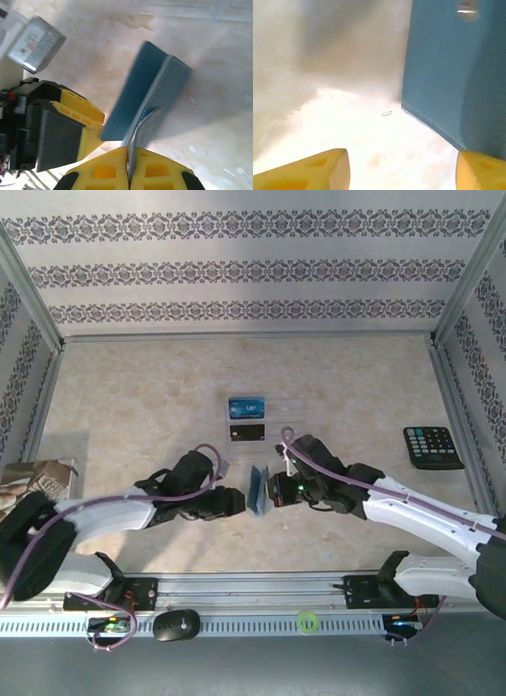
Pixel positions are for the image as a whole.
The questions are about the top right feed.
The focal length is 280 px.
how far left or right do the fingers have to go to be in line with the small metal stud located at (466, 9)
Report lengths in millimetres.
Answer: Right by 25 mm.
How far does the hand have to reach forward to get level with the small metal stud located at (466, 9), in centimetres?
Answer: Approx. 3.6 cm.
